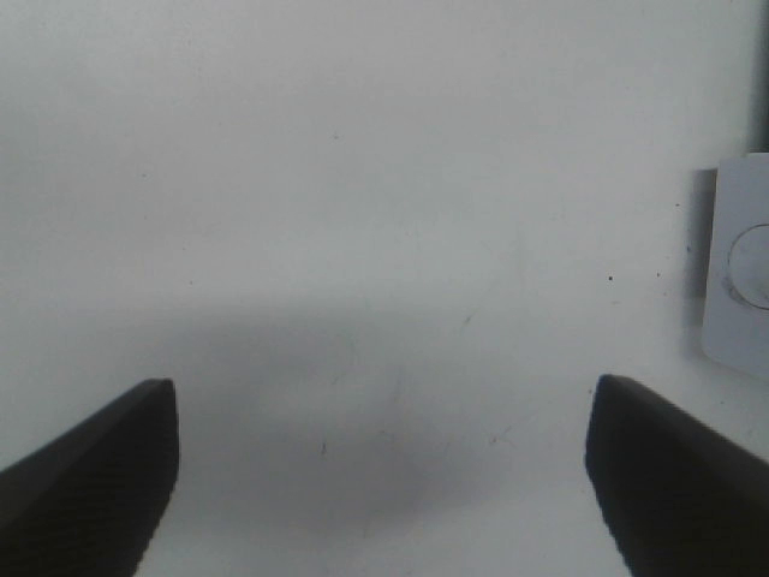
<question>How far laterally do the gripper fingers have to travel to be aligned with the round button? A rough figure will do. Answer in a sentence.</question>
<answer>It comes to 0.16 m to the right.</answer>
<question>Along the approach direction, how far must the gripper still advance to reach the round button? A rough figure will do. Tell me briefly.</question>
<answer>Looks like 0.14 m.</answer>
